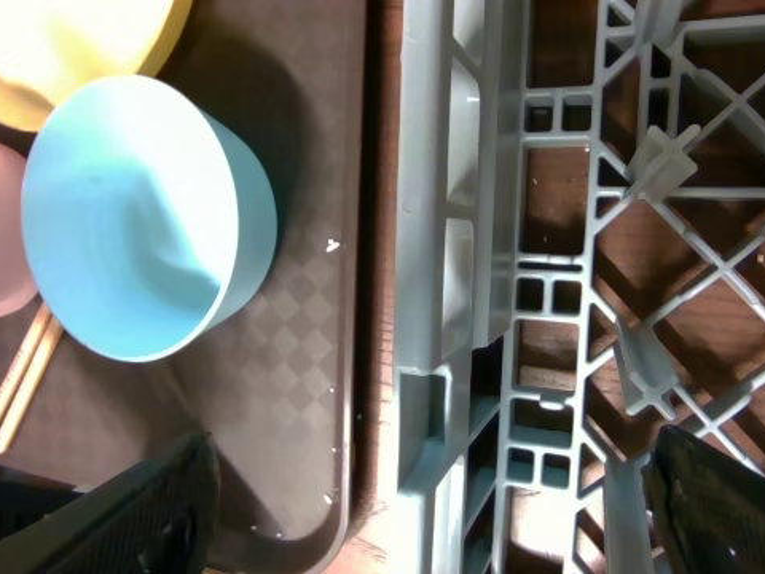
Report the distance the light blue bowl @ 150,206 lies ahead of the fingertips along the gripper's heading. approximately 18.8 centimeters
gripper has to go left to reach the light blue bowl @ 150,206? yep
